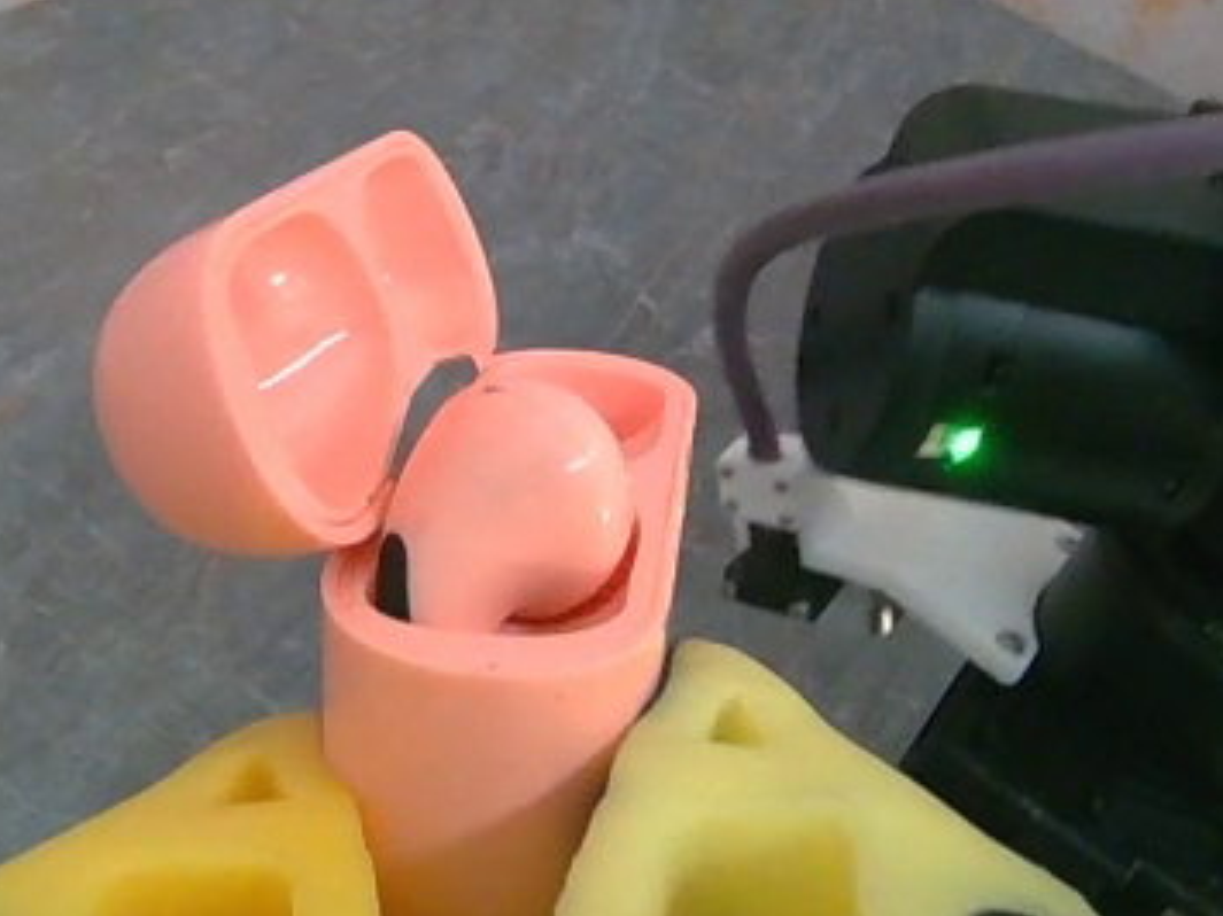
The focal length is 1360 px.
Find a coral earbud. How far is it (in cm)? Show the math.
Position in the image: (515, 490)
Opposite edges: (391, 506), (632, 506)
Size in pixels = 632 - 391 = 241 px
Physical size ≈ 1.5 cm
Depth = focal length · physical size / size in pixels = 1360 · 1.5 / 241 = 8.5 cm
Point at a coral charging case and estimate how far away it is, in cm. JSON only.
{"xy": [466, 755], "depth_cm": 7.5}
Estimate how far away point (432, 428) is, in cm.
9.0
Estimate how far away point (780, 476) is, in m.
0.317
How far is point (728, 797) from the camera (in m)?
0.072
